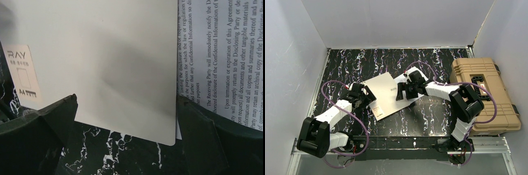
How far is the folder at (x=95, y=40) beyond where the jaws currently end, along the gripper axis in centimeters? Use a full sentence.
For the fingertips to be even with the folder at (x=95, y=40), the arm must advance 5.4cm.
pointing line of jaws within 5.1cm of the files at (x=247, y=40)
Nope
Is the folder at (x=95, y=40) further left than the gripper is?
Yep
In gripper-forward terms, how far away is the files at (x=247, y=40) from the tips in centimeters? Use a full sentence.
Ignoring sideways offset, the files at (x=247, y=40) are ahead of the fingertips along the tool axis by 0.7cm.
